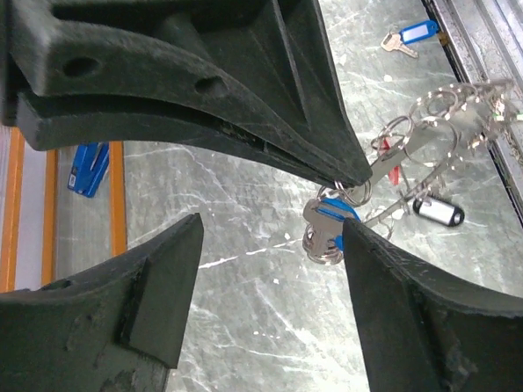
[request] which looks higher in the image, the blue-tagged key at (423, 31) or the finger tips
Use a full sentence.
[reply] In the image, the blue-tagged key at (423, 31) appears higher than the finger tips.
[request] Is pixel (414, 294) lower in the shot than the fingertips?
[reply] Yes.
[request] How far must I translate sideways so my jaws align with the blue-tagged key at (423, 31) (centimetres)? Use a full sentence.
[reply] In the left-right direction, the blue-tagged key at (423, 31) is displaced from the claw by 18.5 cm to the right.
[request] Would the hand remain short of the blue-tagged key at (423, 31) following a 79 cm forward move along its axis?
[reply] No.
